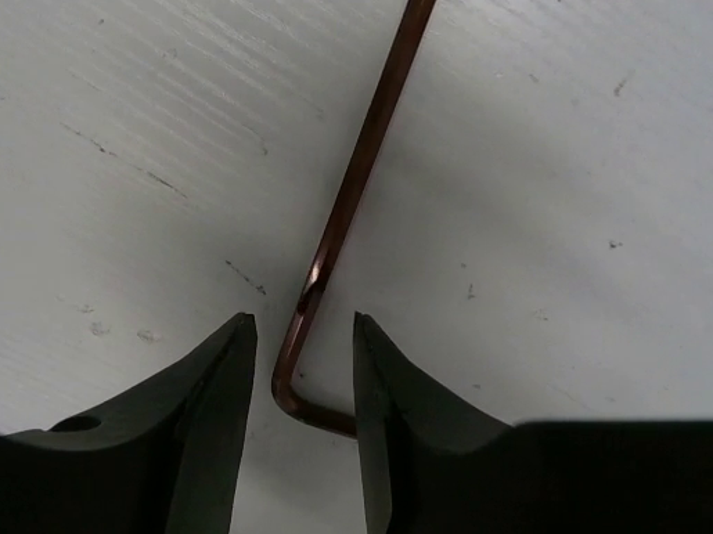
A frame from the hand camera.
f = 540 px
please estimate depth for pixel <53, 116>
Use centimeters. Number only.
13.8

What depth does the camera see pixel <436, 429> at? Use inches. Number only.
2.9

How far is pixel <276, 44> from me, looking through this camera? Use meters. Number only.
0.129

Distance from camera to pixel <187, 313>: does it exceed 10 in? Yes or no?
No

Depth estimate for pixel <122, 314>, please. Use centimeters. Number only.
16.4

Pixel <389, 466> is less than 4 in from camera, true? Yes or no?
Yes

